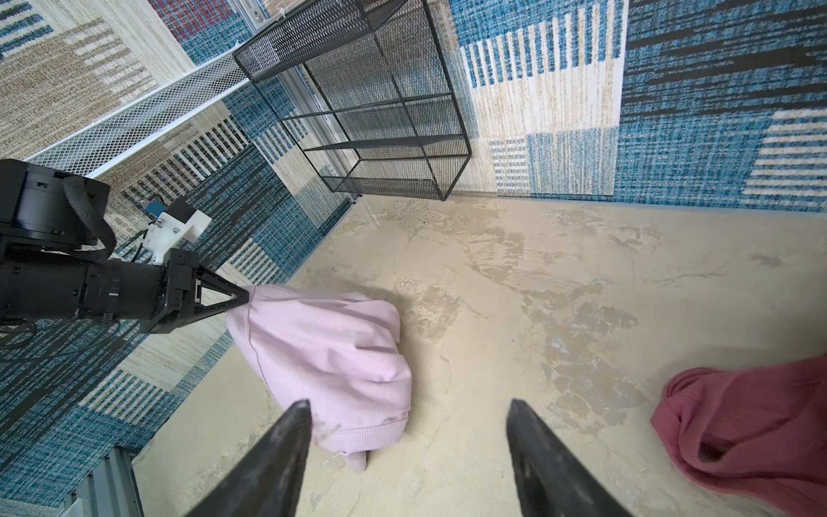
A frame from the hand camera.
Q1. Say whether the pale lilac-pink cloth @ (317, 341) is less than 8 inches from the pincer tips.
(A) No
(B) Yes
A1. (A) No

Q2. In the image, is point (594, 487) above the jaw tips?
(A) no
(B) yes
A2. (A) no

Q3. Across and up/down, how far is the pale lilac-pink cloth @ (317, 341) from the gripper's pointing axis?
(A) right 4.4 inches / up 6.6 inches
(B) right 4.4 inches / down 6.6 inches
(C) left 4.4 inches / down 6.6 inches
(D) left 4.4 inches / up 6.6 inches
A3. (C) left 4.4 inches / down 6.6 inches

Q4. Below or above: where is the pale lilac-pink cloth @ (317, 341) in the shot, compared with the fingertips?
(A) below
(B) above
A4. (B) above

